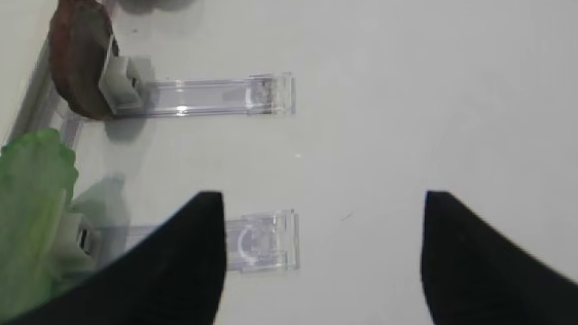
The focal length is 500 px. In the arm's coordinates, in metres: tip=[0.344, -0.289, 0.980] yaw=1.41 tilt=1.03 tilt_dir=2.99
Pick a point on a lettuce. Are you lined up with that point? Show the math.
Lettuce: at (29, 218)
Where the gripper would land, going straight down: below the image
Offset right in the image ~ -0.156 m
Offset up in the image ~ 0.066 m
Image right, in the arm's axes = (cos(yaw), sin(yaw)) = (cos(1.41), sin(1.41)) = (0.160, 0.987)
Image up, in the arm's axes = (-sin(yaw), cos(yaw)) = (-0.987, 0.160)
Move = offset right * image right + offset up * image up = -0.156 * (0.160, 0.987) + 0.066 * (-0.987, 0.160) = (-0.090, -0.143) m
Goal = tip + move = (0.344, -0.289) + (-0.090, -0.143) = (0.254, -0.432) m
Distance to move = sqrt((-0.090)**2 + (-0.143)**2) = 0.169 m
Lined up (within 0.02 m)? 0.169 >= 0.02, so no
